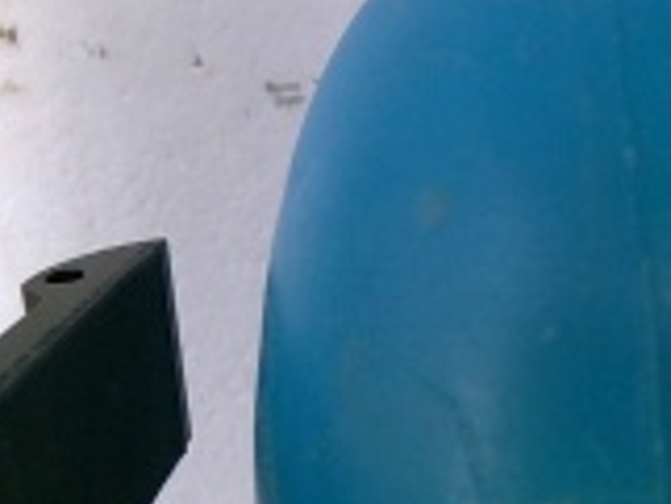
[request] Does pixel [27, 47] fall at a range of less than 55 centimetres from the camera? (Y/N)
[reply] Y
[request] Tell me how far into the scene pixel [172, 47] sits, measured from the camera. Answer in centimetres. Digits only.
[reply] 22.0
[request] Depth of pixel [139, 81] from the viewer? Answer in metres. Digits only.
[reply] 0.223
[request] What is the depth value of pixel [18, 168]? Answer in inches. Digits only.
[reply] 9.2
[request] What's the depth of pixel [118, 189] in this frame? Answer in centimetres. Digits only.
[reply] 23.2
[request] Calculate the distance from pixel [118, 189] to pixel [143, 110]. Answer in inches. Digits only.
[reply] 0.8
